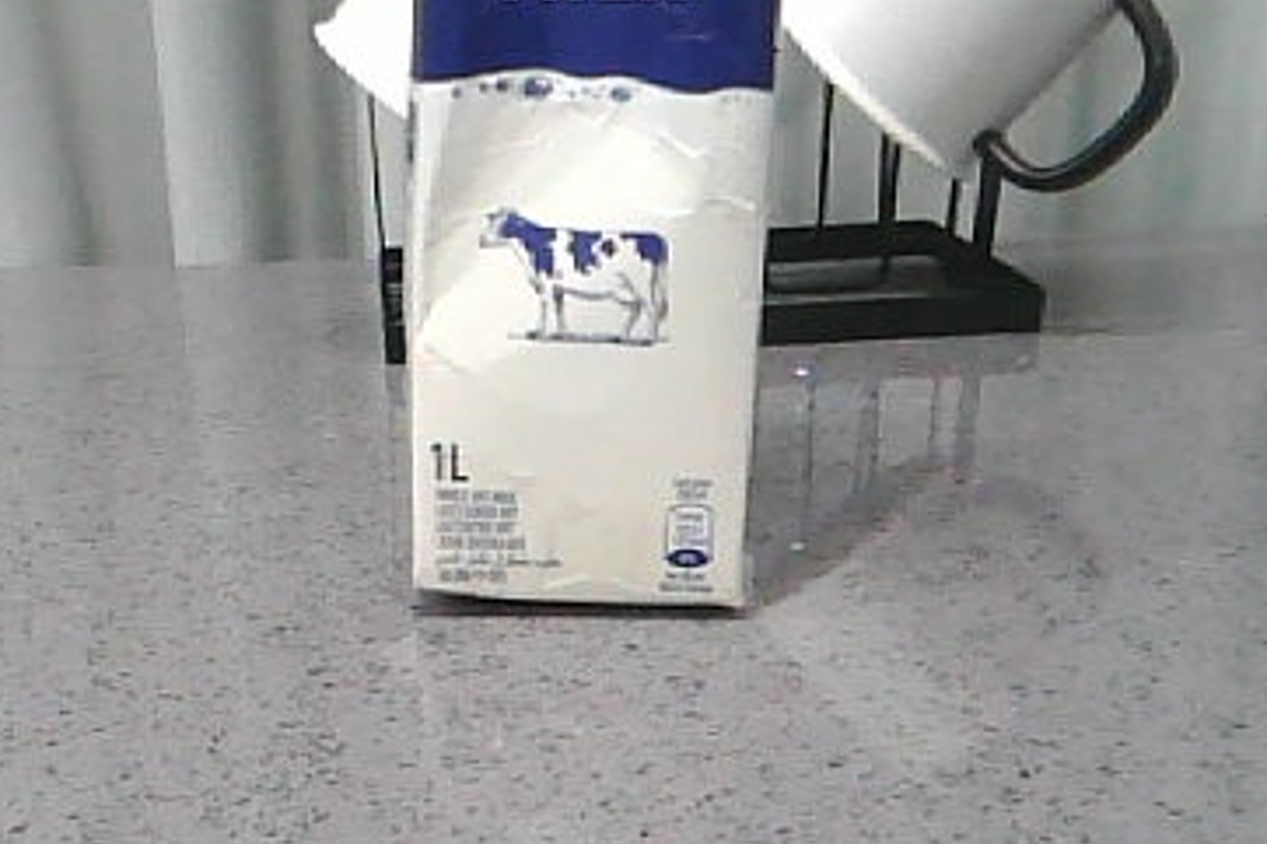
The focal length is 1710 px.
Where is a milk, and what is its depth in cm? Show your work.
Position in the image: (596, 54)
Edges: (412, 244), (762, 257)
Span in pixels = √((762 - 412)² + (257 - 244)²) = 350 px
Real span ≈ 7.0 cm
Depth = focal length · real span / span in pixels = 1710 · 7.0 / 350 = 34.2 cm
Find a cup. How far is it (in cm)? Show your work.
Position in the image: (936, 12)
Edges: (803, 49), (1174, 49)
Span in pixels = 1174 - 803 = 371 px
Real span ≈ 11.0 cm
Depth = focal length · real span / span in pixels = 1710 · 11.0 / 371 = 50.7 cm
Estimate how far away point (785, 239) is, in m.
0.695
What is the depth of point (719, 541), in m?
0.369
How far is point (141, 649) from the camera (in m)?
0.377
